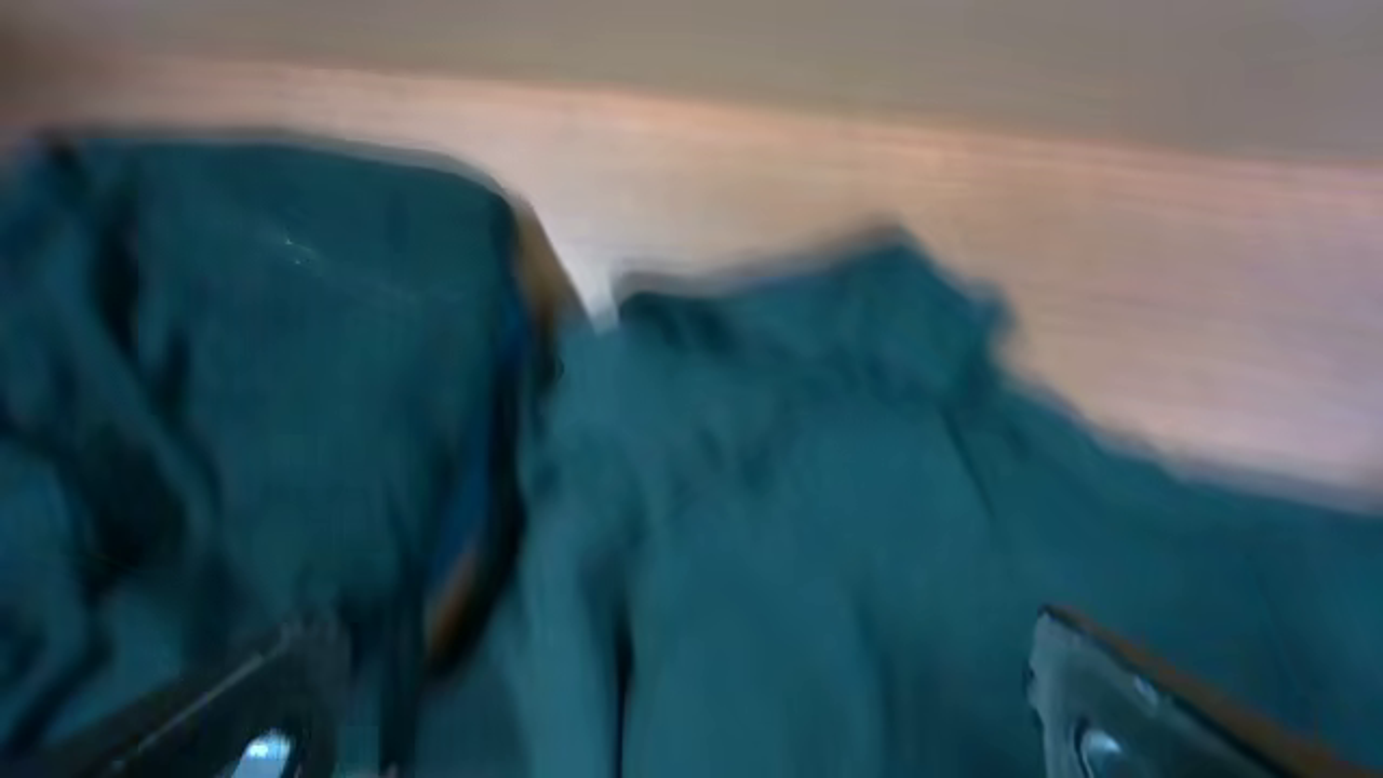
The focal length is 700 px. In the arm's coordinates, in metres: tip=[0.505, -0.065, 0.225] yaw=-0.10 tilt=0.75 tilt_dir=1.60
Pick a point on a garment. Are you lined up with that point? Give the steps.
Garment: pixel (824, 504)
Spot straight below the gripper: (747, 610)
Error right in the image ≈ 0.035 m
Error up in the image ≈ 0.046 m
Image right, in the arm's axes = (cos(yaw), sin(yaw)) = (cos(-0.10), sin(-0.10)) = (0.995, -0.100)
Image up, in the arm's axes = (-sin(yaw), cos(yaw)) = (0.100, 0.995)
Move = error right * image right + error up * image up = 0.035 * (0.995, -0.100) + 0.046 * (0.100, 0.995) = (0.039, 0.042) m
Target = tip + move = (0.505, -0.065) + (0.039, 0.042) = (0.544, -0.023) m
Length of the move = sqrt(0.039^2 + 0.042^2) = 0.057 m
Lined up (within 0.02 m)? 0.057 >= 0.02, so no
